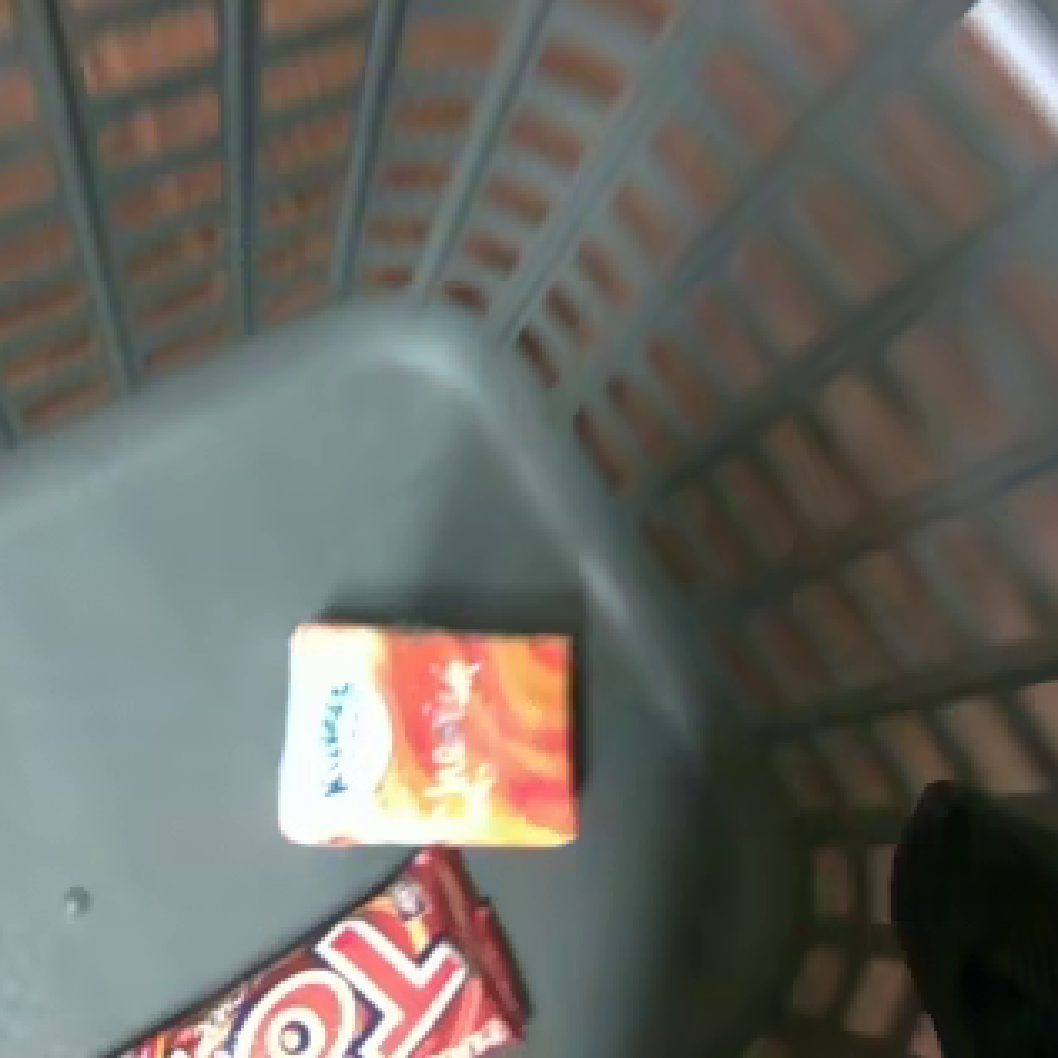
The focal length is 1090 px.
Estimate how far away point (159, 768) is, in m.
0.289
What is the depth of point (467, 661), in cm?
28.3
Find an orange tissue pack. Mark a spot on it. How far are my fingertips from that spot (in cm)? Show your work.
Where the fingertips would meet: pixel (361, 841), depth ≈ 9.5 cm
Orange tissue pack: pixel (426, 724), depth ≈ 27.4 cm
Ahead = object depth − fingertip depth = 27.4 − 9.5 = 17.9 cm
Right of the fingertips ≈ 1.5 cm
Down from the fingertips ≈ 3.4 cm
Total distance = √(ahead² + right² + down²) = √(17.9² + 1.5² + 3.4²) = 18.3 cm
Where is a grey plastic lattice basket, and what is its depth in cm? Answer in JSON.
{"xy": [838, 199], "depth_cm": 20.4}
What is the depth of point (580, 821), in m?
0.300
